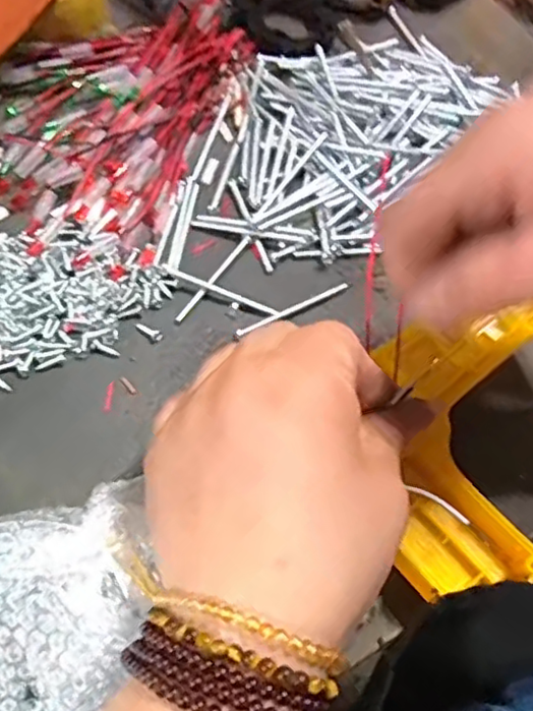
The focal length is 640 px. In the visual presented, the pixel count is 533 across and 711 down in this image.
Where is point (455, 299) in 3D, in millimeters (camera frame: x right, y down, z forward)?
(56, -16, 200)

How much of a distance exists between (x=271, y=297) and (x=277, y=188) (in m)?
0.067

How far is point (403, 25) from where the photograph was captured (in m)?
0.444

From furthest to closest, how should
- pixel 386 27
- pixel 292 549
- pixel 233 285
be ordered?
pixel 386 27
pixel 233 285
pixel 292 549

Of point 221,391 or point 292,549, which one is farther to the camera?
point 221,391

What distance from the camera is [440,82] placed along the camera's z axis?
39.8 centimetres

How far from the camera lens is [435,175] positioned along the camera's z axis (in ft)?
0.649

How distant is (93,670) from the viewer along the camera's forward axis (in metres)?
0.204

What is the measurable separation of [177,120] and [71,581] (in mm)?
255

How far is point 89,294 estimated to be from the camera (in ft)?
1.019

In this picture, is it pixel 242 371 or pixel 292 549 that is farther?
pixel 242 371

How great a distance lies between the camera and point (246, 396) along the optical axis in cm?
18.3

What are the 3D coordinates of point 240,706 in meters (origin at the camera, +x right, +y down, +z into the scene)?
(-0.006, 0.086, 0.152)

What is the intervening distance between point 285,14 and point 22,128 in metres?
0.192

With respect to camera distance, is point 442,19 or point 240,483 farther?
point 442,19

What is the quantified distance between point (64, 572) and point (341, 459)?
110 millimetres

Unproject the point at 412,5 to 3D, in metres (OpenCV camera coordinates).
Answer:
(0.095, -0.231, 0.453)

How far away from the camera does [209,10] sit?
0.410m

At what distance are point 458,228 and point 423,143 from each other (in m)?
0.198

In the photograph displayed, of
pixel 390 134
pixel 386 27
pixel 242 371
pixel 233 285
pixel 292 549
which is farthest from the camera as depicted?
pixel 386 27

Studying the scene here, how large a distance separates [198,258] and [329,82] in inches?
5.64

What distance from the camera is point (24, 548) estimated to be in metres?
0.223

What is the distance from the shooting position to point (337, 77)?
39.5 cm
